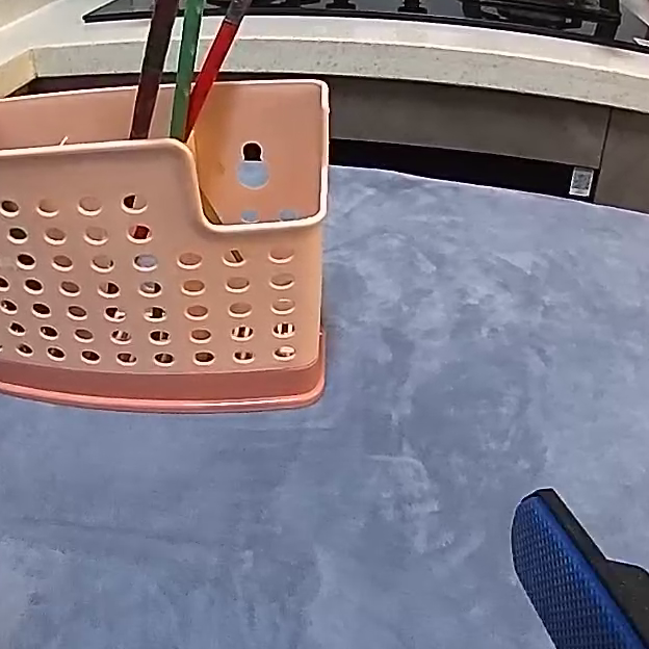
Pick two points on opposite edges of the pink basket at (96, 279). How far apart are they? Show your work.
Real size: about 15.9 cm
Edge pixels: (115, 88), (121, 409)
Apparent size = sqrt((121 - 115)^2 + (409 - 88)^2) = 321 px
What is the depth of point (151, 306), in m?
0.282
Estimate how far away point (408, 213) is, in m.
0.454
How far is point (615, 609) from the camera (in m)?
0.076
